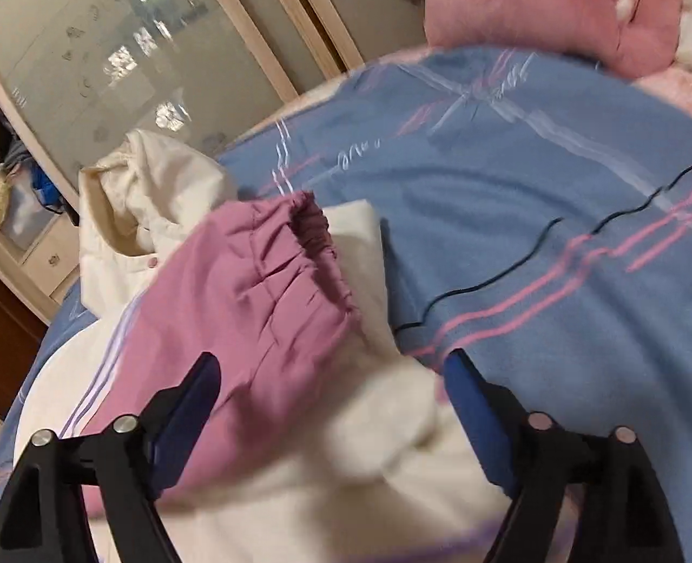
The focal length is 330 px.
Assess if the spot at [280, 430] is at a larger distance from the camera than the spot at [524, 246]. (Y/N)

N.

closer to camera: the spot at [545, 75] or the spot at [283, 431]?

spot at [283, 431]

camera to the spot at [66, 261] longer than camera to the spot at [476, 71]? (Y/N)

Y.

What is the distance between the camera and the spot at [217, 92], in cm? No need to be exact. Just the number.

80

